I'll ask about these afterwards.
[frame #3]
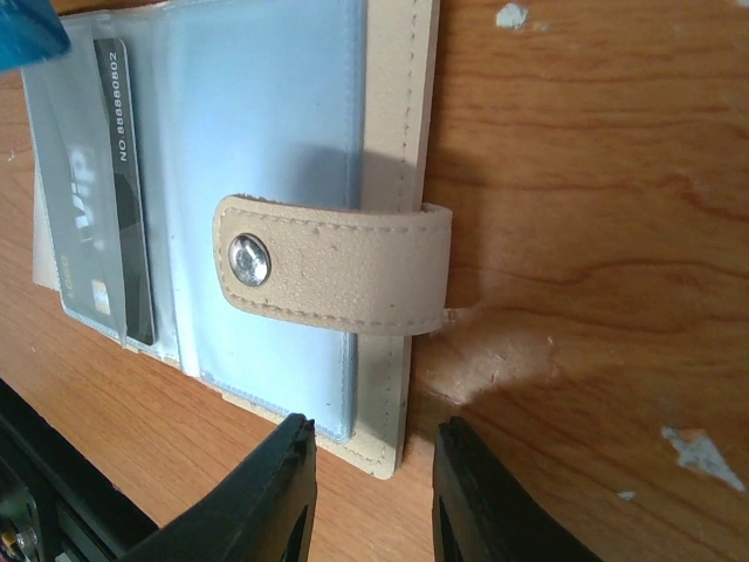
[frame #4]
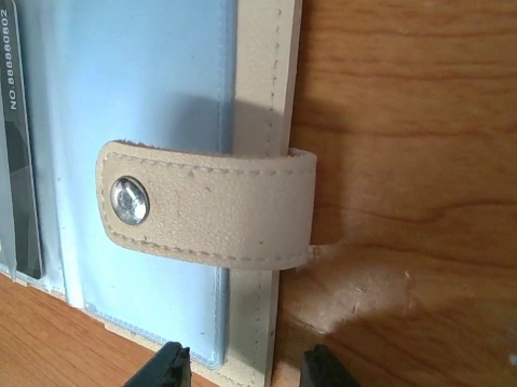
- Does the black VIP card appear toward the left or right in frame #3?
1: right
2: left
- 2
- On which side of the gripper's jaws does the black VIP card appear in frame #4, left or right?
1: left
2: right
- 1
